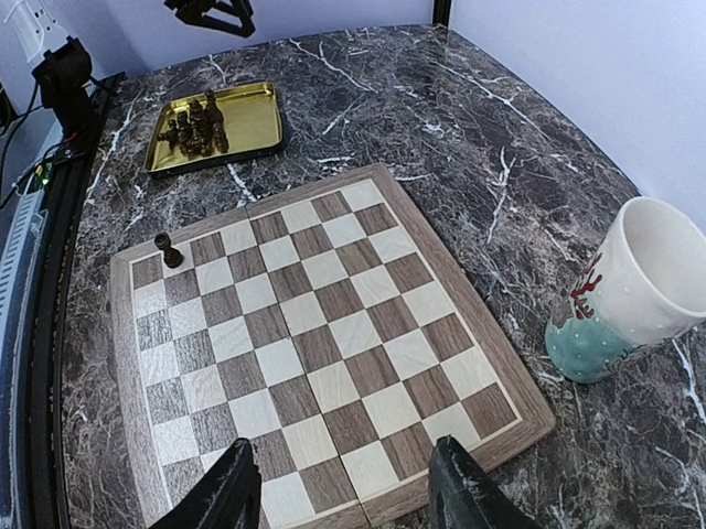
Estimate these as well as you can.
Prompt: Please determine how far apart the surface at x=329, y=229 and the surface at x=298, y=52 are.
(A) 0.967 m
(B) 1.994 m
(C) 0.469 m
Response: C

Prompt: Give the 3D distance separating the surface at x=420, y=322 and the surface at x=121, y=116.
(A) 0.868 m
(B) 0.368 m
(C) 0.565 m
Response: C

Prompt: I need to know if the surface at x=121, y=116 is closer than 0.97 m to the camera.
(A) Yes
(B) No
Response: A

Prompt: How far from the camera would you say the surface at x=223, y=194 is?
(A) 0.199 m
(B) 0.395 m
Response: B

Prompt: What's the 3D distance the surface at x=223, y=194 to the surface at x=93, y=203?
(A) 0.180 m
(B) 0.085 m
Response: A

